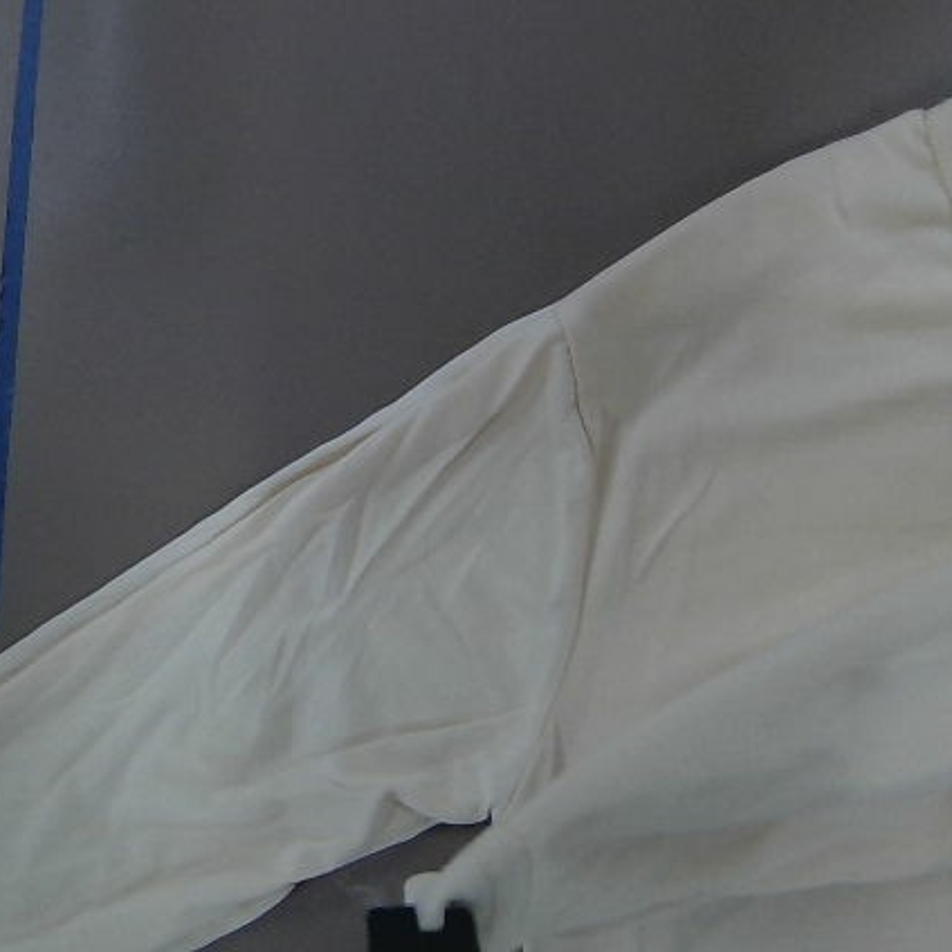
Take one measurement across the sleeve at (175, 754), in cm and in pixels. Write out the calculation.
True size ~ 12.3 cm
Opposite edges: (79, 604), (271, 903)
Size in the image = sqrt((271 - 79)**2 + (903 - 604)**2) = 355 px
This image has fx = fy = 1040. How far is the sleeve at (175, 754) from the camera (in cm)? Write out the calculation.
Distance from the camera = focal length * true size / size in the image = 1040 * 12.3 / 355 = 36.0 cm
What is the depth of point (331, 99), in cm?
37.4
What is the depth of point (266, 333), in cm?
37.1
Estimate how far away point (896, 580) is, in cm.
28.9
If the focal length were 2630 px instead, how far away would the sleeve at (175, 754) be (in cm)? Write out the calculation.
Distance from the camera = focal length * true size / size in the image = 2630 * 12.3 / 355 = 91.1 cm
